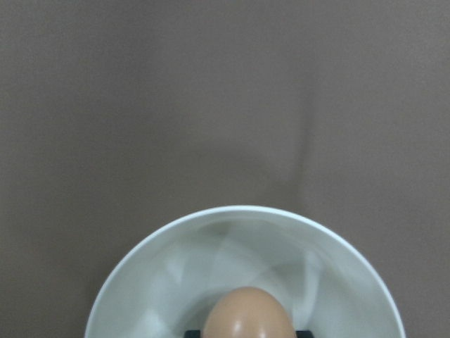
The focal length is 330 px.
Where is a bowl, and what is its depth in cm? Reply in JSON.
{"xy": [159, 293], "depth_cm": 16.5}
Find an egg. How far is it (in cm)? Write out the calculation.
Position in the image: (247, 313)
Endpoints: (210, 312), (285, 312)
Size in the image = 285 - 210 = 75 px
Real size ≈ 3.4 cm
Distance = focal length × real size / size in the image = 330 × 3.4 / 75 = 15.0 cm
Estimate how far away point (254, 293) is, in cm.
14.8
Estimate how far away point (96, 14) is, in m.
0.17
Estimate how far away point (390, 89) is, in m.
0.17
